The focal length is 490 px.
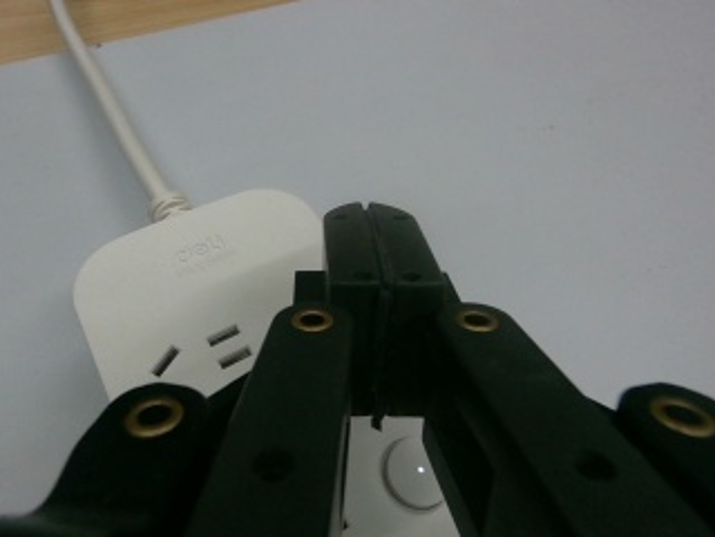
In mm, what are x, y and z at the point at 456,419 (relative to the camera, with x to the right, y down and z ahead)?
(14, 22, 71)

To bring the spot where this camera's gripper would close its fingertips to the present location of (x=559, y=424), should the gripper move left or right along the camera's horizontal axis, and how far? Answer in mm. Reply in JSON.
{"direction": "right", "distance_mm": 25}

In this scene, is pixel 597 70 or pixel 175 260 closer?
pixel 175 260

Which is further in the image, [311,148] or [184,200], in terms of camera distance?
[311,148]

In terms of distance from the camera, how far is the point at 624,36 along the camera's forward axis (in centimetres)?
28.4

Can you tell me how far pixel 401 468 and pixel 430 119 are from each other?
170 mm

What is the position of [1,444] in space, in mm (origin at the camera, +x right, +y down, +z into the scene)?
(-96, 47, 124)

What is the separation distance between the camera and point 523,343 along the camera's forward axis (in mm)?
74

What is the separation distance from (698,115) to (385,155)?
0.166 m

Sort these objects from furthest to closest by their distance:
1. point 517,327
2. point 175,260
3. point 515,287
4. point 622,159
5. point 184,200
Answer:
point 622,159 > point 515,287 > point 184,200 > point 175,260 > point 517,327

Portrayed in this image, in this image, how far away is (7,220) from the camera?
0.539 ft

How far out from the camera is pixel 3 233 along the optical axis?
0.161m

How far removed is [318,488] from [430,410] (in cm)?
3.9

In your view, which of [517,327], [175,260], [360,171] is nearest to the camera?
[517,327]

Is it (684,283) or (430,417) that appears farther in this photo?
(684,283)

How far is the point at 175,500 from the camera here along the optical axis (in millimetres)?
50

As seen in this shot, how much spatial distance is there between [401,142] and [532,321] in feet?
0.308

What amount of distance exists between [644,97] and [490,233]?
0.445 feet

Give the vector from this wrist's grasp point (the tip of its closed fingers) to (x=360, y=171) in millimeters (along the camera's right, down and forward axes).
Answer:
(2, -35, 91)

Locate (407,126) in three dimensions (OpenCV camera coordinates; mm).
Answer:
(22, -63, 218)

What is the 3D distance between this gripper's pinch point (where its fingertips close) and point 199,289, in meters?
0.043

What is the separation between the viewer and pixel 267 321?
0.392ft

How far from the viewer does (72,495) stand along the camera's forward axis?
48mm

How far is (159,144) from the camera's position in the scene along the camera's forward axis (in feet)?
0.639

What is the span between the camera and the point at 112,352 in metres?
0.112

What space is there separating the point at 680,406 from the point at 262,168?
0.162 meters

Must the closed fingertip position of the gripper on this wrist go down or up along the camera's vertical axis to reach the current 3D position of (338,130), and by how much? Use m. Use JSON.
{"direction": "up", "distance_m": 0.055}
